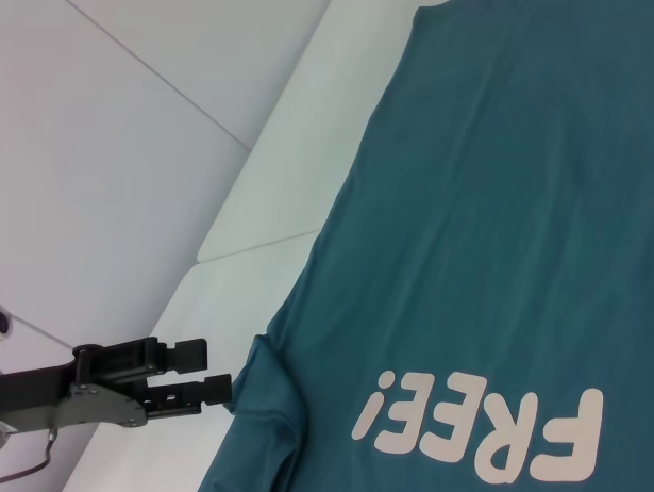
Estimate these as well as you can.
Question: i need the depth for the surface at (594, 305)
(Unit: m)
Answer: approx. 0.352 meters

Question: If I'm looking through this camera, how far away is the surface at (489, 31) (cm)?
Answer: approx. 62.7 centimeters

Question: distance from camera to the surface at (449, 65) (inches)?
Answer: approx. 25.5 inches

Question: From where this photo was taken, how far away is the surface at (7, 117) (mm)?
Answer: approx. 836 millimeters

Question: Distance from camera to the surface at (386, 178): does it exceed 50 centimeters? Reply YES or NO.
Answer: YES

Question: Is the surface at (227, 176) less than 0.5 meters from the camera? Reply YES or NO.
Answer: NO

